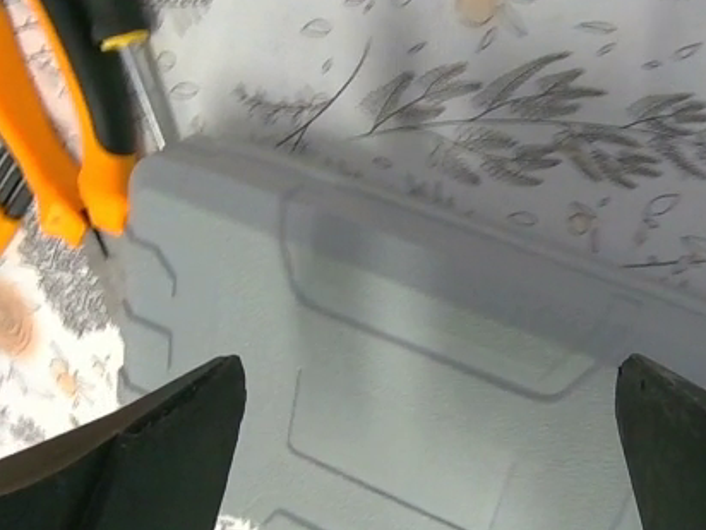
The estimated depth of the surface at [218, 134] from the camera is 9.3 inches.
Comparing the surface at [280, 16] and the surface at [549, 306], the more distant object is the surface at [280, 16].
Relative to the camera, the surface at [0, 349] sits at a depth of 12.9 inches.
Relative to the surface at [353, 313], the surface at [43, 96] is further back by 3.6 inches.
